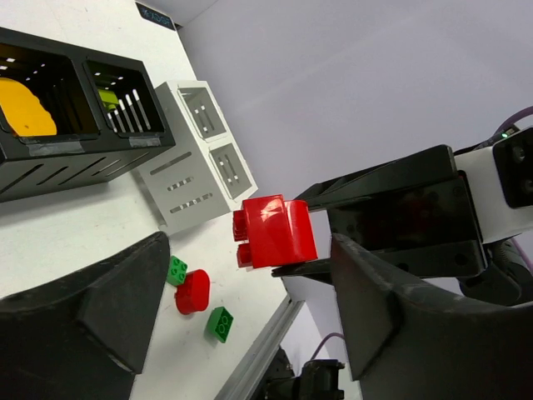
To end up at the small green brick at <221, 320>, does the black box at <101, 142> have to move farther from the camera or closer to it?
farther
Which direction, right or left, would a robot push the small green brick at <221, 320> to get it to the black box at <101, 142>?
left
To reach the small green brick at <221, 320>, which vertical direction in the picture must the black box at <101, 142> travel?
down
